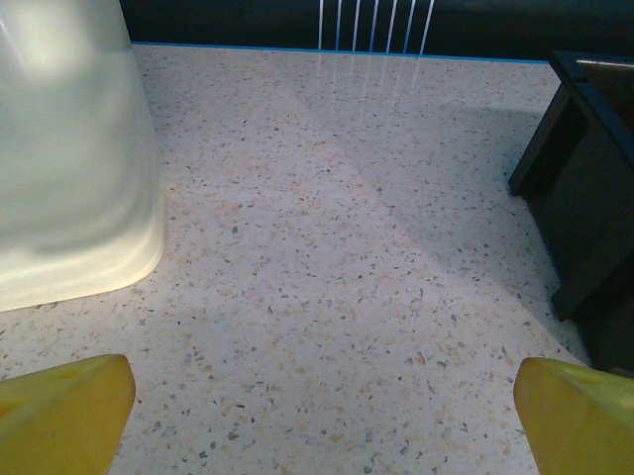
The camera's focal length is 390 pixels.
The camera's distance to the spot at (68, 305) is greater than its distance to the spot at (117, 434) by 97 millimeters.
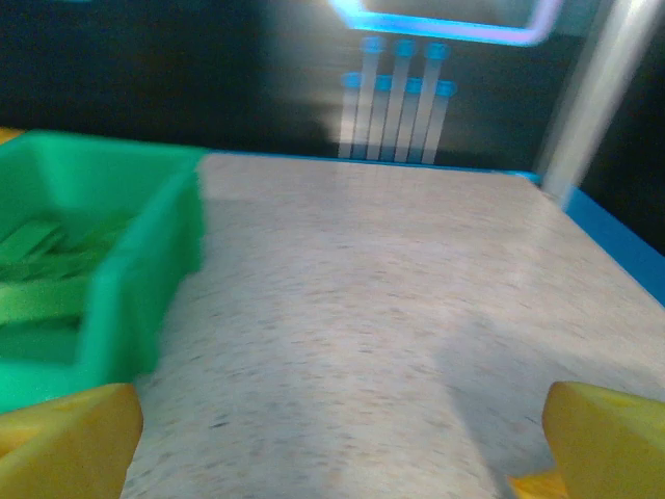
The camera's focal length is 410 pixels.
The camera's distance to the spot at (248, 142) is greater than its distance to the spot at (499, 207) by 81 millimeters.
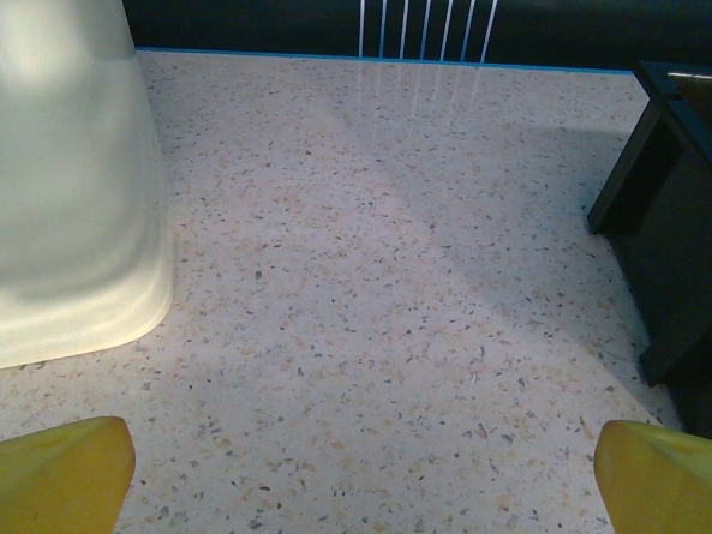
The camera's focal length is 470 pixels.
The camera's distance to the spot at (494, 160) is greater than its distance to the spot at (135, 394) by 119 millimeters.
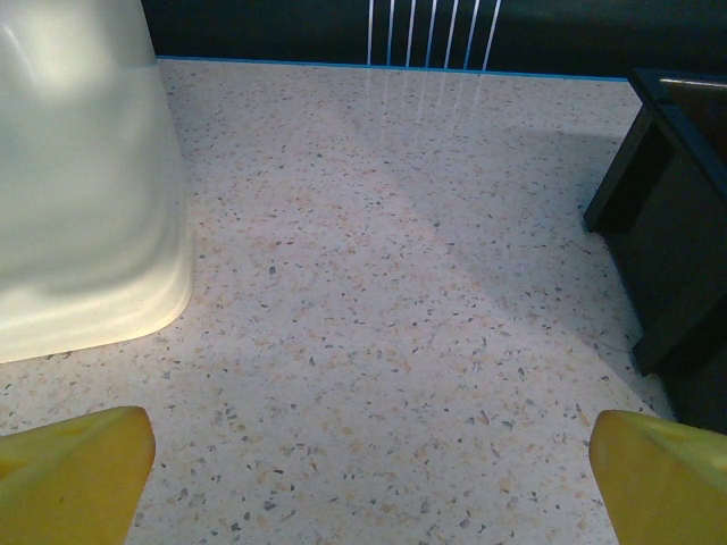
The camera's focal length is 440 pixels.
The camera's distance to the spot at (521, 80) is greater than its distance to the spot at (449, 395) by 203 millimeters.
